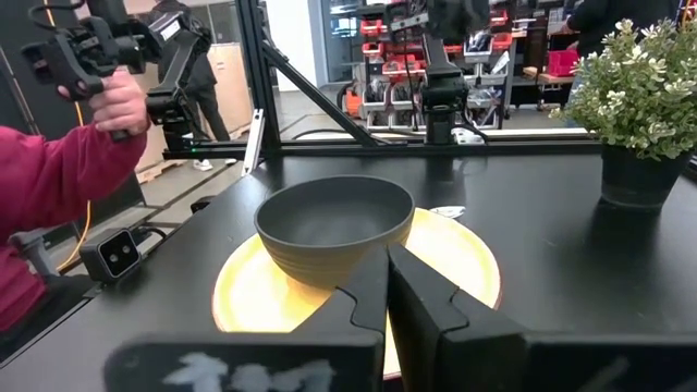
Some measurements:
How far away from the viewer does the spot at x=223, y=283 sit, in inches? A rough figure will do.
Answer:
Close to 13 inches.
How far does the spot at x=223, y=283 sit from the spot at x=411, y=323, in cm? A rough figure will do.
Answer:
29 centimetres
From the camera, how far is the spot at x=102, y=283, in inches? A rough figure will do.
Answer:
That's 15 inches.
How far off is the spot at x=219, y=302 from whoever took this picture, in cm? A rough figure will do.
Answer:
30 centimetres, roughly.
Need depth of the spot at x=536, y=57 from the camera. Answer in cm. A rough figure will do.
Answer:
Roughly 246 centimetres.
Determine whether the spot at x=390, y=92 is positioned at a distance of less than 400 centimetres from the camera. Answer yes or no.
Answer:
yes
